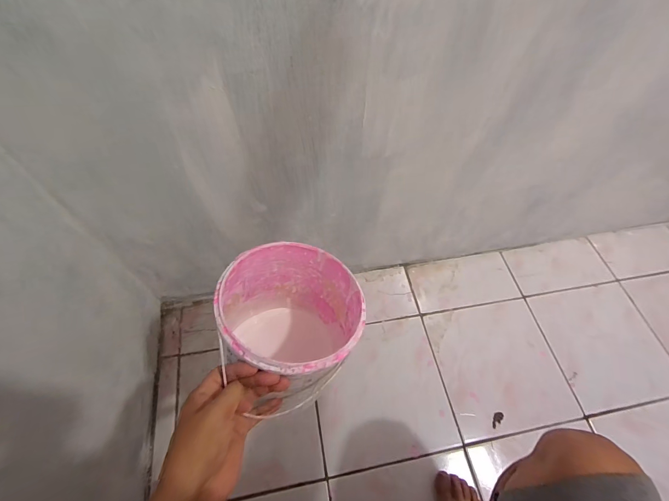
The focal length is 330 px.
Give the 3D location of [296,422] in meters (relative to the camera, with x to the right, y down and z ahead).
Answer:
(-0.084, 0.378, 0.718)

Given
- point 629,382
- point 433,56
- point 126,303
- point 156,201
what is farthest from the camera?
point 629,382

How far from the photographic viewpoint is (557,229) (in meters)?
0.949

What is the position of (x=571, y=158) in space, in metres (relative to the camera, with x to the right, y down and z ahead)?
(0.481, -0.186, 0.664)

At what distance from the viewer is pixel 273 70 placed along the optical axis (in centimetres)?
38.0

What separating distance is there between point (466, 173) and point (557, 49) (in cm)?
23.1

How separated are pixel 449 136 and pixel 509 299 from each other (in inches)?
22.19

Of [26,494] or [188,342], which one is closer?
[26,494]

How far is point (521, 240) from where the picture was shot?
3.156 feet

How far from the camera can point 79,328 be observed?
490 millimetres

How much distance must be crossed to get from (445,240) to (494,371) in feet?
1.099

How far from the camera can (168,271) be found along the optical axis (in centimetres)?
70.1

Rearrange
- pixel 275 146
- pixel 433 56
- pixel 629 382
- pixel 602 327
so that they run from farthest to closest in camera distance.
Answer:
pixel 602 327, pixel 629 382, pixel 275 146, pixel 433 56

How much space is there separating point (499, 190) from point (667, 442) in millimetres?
650

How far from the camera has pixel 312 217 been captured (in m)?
0.640

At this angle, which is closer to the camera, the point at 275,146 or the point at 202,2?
the point at 202,2

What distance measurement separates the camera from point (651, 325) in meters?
0.885

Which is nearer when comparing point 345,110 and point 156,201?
point 345,110

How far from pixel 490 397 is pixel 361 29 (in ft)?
2.562

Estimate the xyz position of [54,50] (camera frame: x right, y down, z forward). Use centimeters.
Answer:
(-27.3, -19.5, 31.9)

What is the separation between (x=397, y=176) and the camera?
597 mm

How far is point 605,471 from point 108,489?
0.677 metres

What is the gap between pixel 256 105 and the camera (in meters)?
0.412
